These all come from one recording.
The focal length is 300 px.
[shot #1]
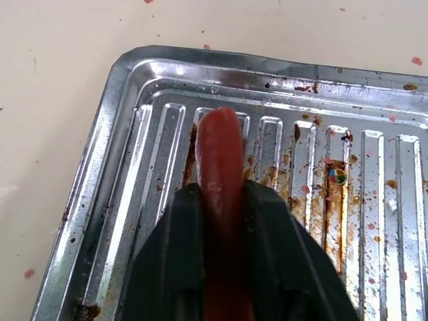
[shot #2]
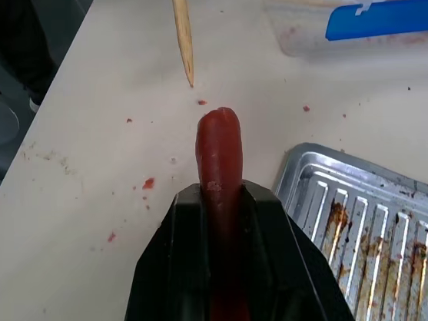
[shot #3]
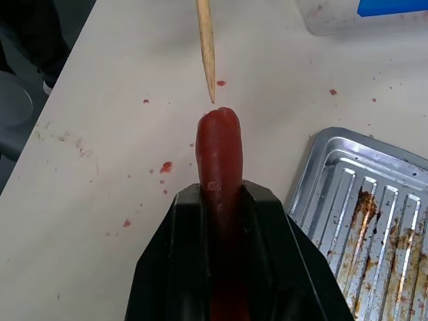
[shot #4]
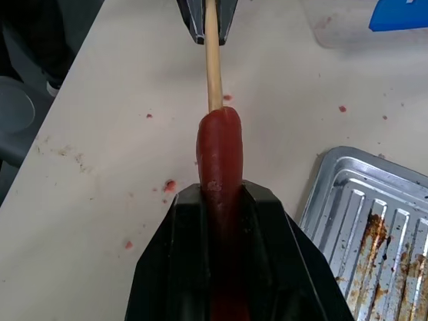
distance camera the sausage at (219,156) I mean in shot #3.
about 0.087m
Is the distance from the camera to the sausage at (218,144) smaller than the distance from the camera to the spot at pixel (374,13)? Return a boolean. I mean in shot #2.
true
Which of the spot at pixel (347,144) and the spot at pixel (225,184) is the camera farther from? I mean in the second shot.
the spot at pixel (347,144)
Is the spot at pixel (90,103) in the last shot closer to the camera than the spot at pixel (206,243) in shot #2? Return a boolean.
false
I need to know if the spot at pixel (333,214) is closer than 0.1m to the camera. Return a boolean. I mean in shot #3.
false
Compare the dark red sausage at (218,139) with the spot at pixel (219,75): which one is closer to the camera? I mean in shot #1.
the dark red sausage at (218,139)
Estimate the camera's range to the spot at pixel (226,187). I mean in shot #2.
about 0.085m
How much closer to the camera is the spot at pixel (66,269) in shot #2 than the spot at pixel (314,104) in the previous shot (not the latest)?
0.046m
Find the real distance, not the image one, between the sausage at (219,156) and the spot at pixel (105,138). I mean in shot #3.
about 0.120m
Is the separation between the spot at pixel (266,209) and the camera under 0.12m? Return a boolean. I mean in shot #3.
true
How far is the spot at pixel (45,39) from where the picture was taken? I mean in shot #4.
about 0.817m
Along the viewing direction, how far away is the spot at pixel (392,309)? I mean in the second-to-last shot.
about 0.155m
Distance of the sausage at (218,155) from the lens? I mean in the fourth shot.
about 0.087m
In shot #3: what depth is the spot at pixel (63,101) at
about 0.195m
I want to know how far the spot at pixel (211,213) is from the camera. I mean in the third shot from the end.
about 0.083m
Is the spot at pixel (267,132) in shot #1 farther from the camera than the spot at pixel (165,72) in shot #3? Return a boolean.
false
